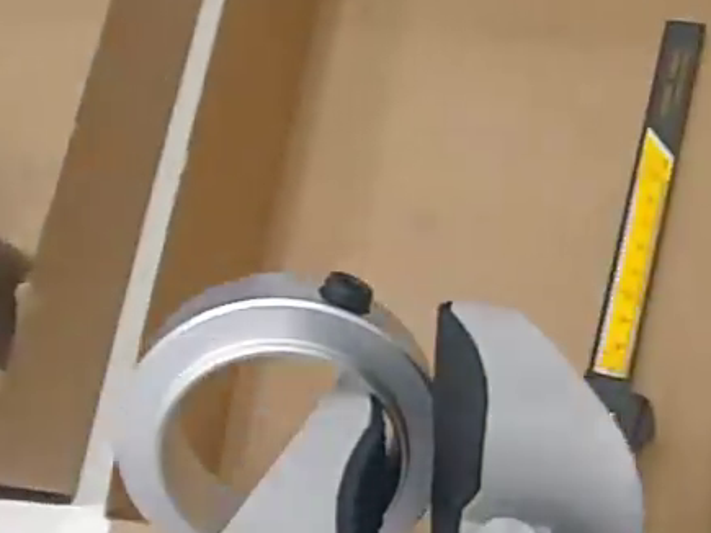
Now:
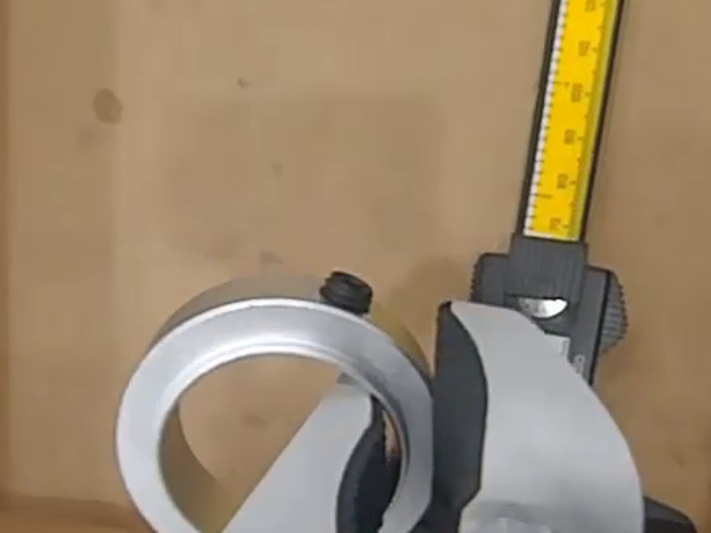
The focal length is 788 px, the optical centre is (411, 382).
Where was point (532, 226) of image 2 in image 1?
[598, 368]
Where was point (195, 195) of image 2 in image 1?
hidden
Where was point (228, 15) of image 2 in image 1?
[425, 239]
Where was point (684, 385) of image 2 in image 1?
[693, 478]
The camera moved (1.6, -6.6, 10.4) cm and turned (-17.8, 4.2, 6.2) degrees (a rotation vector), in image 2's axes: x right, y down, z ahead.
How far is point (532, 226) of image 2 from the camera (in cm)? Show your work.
In image 1: (598, 368)
Lens distortion: small
Corrected for the turn = (598, 368) rotated by (17.8, -4.2, -6.2) degrees = (530, 97)
Shift in y = 97 - 226 = -129 px
Pixels from centre = 97 - 382 = -285 px
Depth = (focal length * move down - pixels from centre * move ahead) / shift = (788 * (-6.6) - (-285) * 10.4) / (-129) = (-5200.8 - (-2964)) / (-129) = -2236.8 / (-129) = 17.3 cm
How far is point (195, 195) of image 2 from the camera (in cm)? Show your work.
In image 1: hidden, so can't triangulate
Estimated depth ~ 19.5 cm
